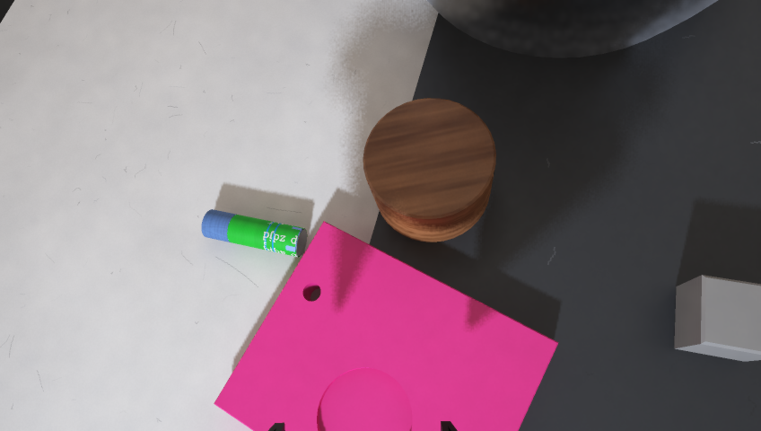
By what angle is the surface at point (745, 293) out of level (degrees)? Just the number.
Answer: 0
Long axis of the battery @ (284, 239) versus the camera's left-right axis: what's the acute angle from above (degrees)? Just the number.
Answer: 14
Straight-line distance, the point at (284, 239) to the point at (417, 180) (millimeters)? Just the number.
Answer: 71
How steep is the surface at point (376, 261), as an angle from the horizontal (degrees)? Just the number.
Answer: 0
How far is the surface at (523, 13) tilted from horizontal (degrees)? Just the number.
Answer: 77
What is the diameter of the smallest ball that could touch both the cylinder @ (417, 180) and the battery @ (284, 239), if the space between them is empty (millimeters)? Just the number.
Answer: 36
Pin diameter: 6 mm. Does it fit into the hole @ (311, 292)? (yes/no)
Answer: Yes.
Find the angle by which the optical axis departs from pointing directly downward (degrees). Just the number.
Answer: 20
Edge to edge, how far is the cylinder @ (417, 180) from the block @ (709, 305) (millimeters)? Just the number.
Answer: 88
